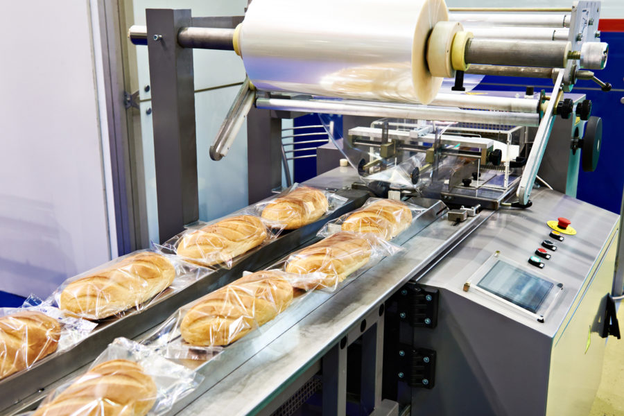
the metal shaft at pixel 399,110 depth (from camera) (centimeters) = 216.3
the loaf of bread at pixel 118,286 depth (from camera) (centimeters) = 180.3
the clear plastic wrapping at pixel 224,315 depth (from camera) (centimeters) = 173.4
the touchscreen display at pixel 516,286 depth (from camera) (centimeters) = 218.4
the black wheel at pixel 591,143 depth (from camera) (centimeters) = 264.5
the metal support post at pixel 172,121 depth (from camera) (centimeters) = 212.7
